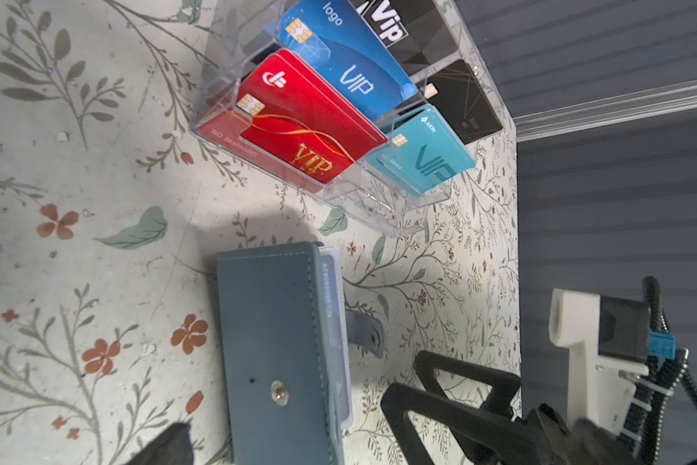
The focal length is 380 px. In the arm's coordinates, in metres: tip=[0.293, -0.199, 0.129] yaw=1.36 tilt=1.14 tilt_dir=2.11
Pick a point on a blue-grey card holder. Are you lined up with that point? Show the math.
Blue-grey card holder: at (282, 406)
Spot straight below the gripper: (132, 393)
Error right in the image ≈ 0.037 m
Error up in the image ≈ -0.006 m
Image right, in the arm's axes = (cos(yaw), sin(yaw)) = (cos(1.36), sin(1.36)) = (0.209, 0.978)
Image up, in the arm's axes = (-sin(yaw), cos(yaw)) = (-0.978, 0.209)
Move = error right × image right + error up × image up = 0.037 × (0.209, 0.978) + (-0.006) × (-0.978, 0.209) = (0.014, 0.035) m
Target = tip + move = (0.293, -0.199) + (0.014, 0.035) = (0.307, -0.164) m
Length of the move = √(0.014² + 0.035²) = 0.038 m
Lined up (within 0.02 m)? 0.038 ≥ 0.02, so no
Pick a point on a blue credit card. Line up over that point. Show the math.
Blue credit card: at (327, 33)
Spot straight below the gripper: (132, 393)
Error right in the image ≈ 0.038 m
Error up in the image ≈ 0.152 m
Image right, in the arm's axes = (cos(yaw), sin(yaw)) = (cos(1.36), sin(1.36)) = (0.209, 0.978)
Image up, in the arm's axes = (-sin(yaw), cos(yaw)) = (-0.978, 0.209)
Move = error right × image right + error up × image up = 0.038 × (0.209, 0.978) + 0.152 × (-0.978, 0.209) = (-0.141, 0.069) m
Target = tip + move = (0.293, -0.199) + (-0.141, 0.069) = (0.152, -0.130) m
Length of the move = √((-0.141)² + 0.069²) = 0.157 m
Lined up already (within 0.02 m)? 0.157 ≥ 0.02, so no
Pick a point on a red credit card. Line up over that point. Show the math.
Red credit card: at (307, 127)
Spot straight below the gripper: (132, 393)
Error right in the image ≈ 0.055 m
Error up in the image ≈ 0.120 m
Image right, in the arm's axes = (cos(yaw), sin(yaw)) = (cos(1.36), sin(1.36)) = (0.209, 0.978)
Image up, in the arm's axes = (-sin(yaw), cos(yaw)) = (-0.978, 0.209)
Move = error right × image right + error up × image up = 0.055 × (0.209, 0.978) + 0.120 × (-0.978, 0.209) = (-0.106, 0.079) m
Target = tip + move = (0.293, -0.199) + (-0.106, 0.079) = (0.187, -0.120) m
Length of the move = √((-0.106)² + 0.079²) = 0.132 m
Lined up already (within 0.02 m)? 0.132 ≥ 0.02, so no
